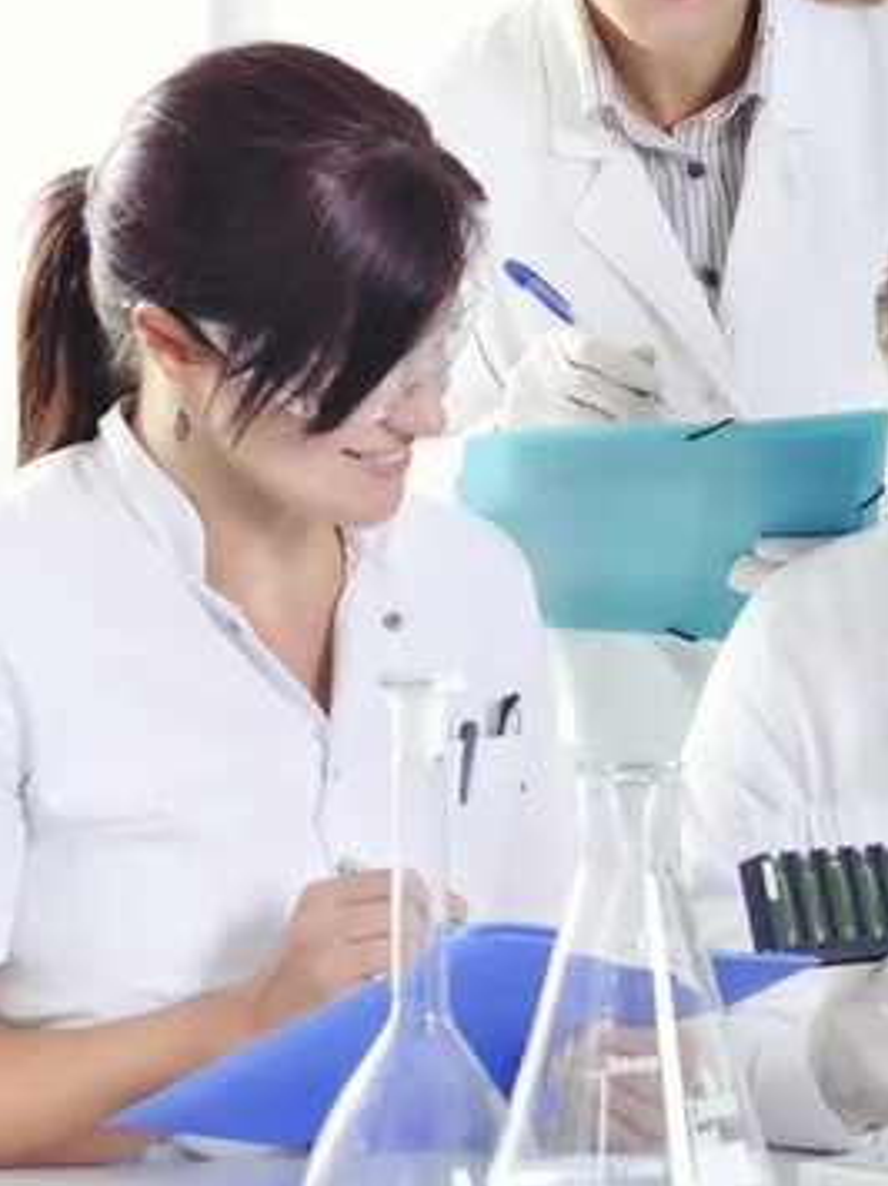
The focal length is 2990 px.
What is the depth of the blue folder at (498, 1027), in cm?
142.8
